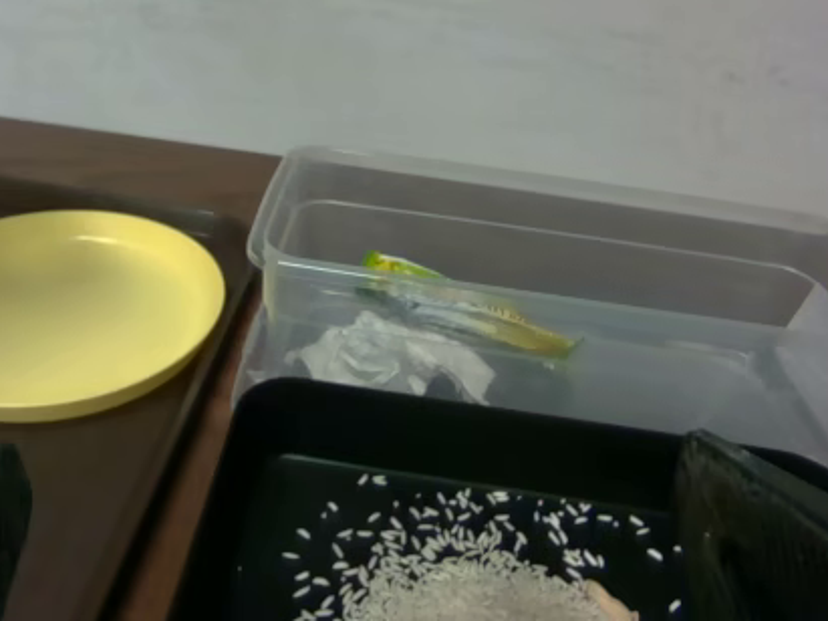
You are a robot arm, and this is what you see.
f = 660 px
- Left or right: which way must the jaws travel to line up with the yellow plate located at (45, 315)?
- left
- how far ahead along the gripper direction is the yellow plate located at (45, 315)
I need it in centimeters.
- 25.4 cm
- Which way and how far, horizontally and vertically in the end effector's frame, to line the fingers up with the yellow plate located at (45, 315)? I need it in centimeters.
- left by 17.0 cm and down by 11.6 cm
